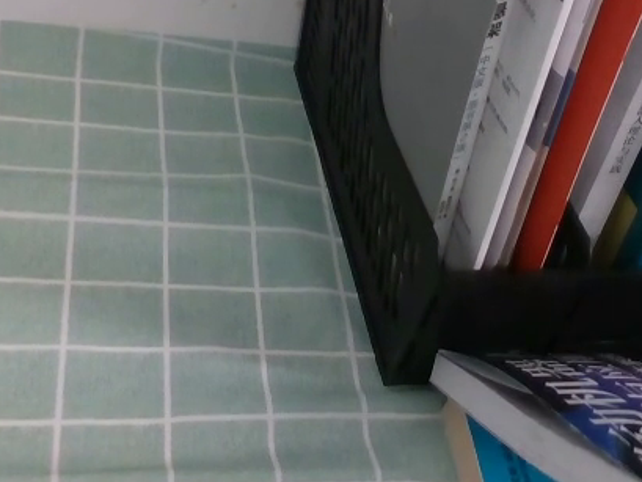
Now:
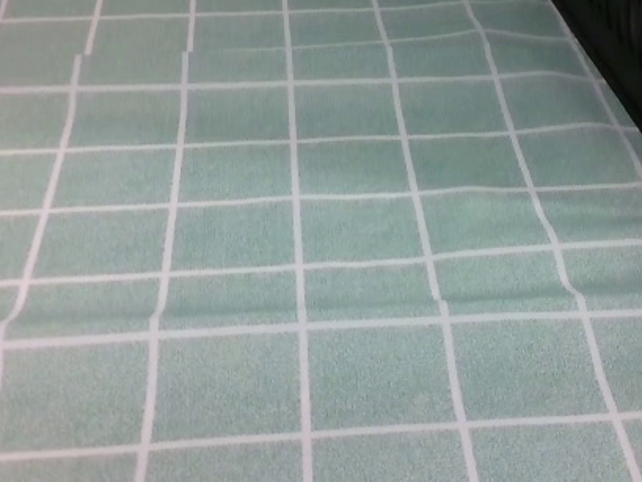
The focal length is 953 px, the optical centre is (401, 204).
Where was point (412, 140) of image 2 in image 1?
[172, 290]
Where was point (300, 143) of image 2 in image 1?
[74, 285]
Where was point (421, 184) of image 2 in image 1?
[173, 339]
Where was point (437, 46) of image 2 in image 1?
[209, 185]
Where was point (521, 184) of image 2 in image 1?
[255, 346]
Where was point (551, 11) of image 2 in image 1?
[313, 155]
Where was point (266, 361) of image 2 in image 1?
out of view
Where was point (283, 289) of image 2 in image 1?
[41, 446]
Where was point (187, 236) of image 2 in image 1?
out of view
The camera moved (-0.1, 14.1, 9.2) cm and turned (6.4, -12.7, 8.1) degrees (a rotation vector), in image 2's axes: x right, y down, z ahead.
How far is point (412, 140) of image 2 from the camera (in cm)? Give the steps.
Match in image 1: (172, 290)
Lens distortion: small
Without the rotation = (172, 290) rotated by (-6.4, 12.7, -8.1) degrees = (407, 412)
Disparity in y = 412 − 140 = 272 px
Pixels from centre = 412 − 204 = 208 px
Depth = (focal length × move down − pixels from centre × move ahead) / disparity = (953 × 14.1 − 208 × 9.2) / 272 = (13437.3 − 1913.6) / 272 = 11523.7 / 272 = 42.4 cm
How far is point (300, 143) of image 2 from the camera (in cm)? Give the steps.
Match in image 1: (74, 285)
Lens distortion: small
Without the rotation = (74, 285) rotated by (-6.4, 12.7, -8.1) degrees = (314, 417)
Disparity in y = 417 − 143 = 274 px
Pixels from centre = 417 − 204 = 213 px
Depth = (focal length × move down − pixels from centre × move ahead) / disparity = (953 × 14.1 − 213 × 9.2) / 274 = (13437.3 − 1959.6) / 274 = 11477.7 / 274 = 41.9 cm
